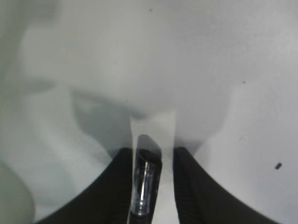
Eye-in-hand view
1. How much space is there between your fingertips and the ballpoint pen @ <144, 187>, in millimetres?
14 millimetres
